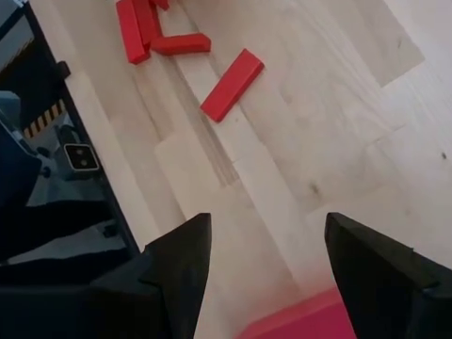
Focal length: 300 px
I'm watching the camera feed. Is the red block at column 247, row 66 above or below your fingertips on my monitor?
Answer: Above
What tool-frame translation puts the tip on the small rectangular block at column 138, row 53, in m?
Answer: Left: 0.150 m; up: 0.062 m; forward: 0.344 m
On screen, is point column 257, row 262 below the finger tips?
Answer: Yes
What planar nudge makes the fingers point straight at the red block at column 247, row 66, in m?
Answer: Left: 0.005 m; up: 0.046 m
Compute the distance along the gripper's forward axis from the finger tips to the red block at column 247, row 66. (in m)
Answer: 0.278 m
